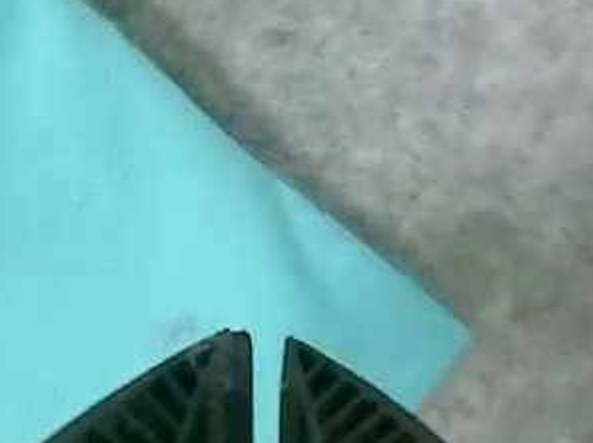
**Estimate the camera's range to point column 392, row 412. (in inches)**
4.4

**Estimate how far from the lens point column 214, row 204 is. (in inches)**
7.7

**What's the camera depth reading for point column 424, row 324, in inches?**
8.0

